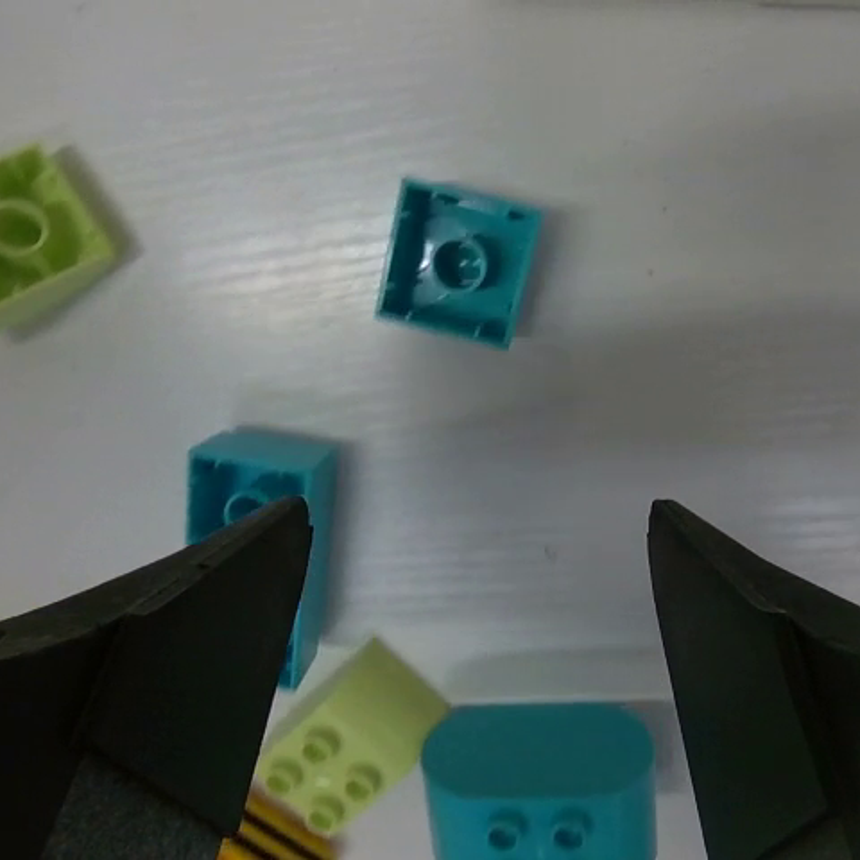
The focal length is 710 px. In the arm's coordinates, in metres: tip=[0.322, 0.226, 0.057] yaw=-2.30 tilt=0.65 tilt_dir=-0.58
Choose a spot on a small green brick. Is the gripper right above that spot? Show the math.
Small green brick: at (350, 742)
Where the gripper would land: (499, 462)
Gap right in the picture ≈ -0.038 m
Gap up in the picture ≈ -0.076 m
Picture right, in the arm's axes = (cos(yaw), sin(yaw)) = (cos(-2.30), sin(-2.30)) = (-0.666, -0.746)
Picture up, in the arm's axes = (-sin(yaw), cos(yaw)) = (0.746, -0.666)
Move = gap right × picture right + gap up × picture up = -0.038 × (-0.666, -0.746) + (-0.076) × (0.746, -0.666) = (-0.031, 0.079) m
Goal = tip + move = (0.322, 0.226) + (-0.031, 0.079) = (0.291, 0.305) m
Distance to move = √((-0.031)² + 0.079²) = 0.085 m
Lined up (within 0.02 m)? 0.085 ≥ 0.02, so no
